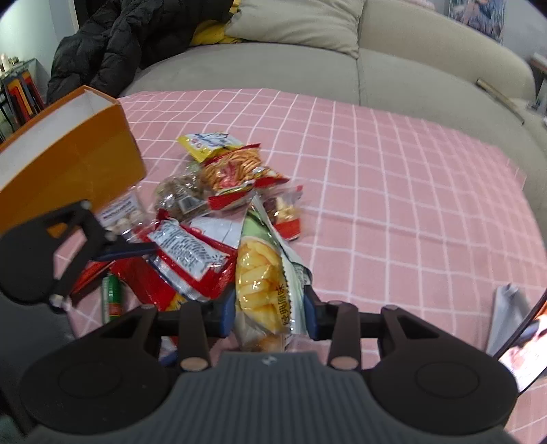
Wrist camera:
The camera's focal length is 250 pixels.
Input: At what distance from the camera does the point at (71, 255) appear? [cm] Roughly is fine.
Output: 24
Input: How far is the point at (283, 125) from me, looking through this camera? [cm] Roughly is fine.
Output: 38
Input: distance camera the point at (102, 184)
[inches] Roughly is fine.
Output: 10
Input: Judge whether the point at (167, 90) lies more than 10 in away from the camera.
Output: Yes.
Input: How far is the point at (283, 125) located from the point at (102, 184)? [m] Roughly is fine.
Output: 0.28
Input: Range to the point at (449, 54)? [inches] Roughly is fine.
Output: 27
